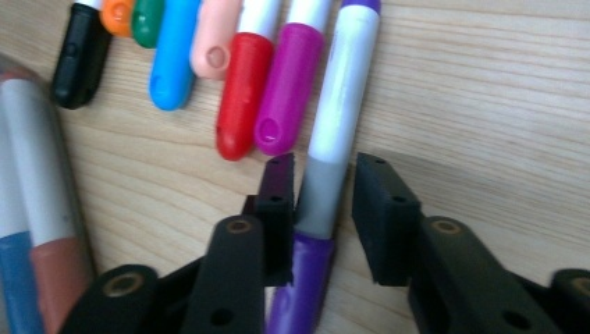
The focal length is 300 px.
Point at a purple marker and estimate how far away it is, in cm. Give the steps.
Position in the image: (334, 131)
Endpoints: (307, 163), (345, 171)
Size in the image = √((345 - 307)² + (171 - 163)²) = 39 px
Real size ≈ 1.4 cm
Distance = focal length · real size / size in the image = 300 · 1.4 / 39 = 10.8 cm
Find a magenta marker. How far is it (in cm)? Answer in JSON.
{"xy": [285, 89], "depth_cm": 10.6}
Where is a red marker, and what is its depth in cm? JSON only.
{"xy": [244, 89], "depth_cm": 11.1}
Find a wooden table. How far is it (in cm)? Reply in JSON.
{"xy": [487, 89], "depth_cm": 10.4}
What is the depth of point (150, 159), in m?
0.14
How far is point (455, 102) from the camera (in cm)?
10.6
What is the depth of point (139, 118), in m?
0.14
